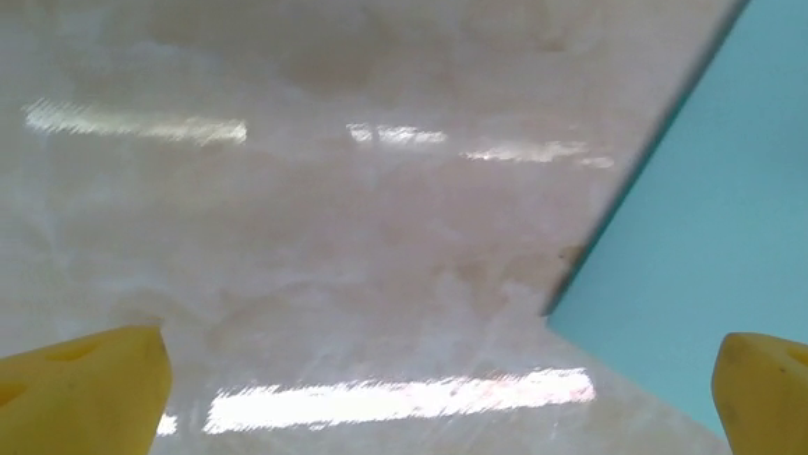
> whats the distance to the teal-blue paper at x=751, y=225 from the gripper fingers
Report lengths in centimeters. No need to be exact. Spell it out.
Sixteen centimetres.
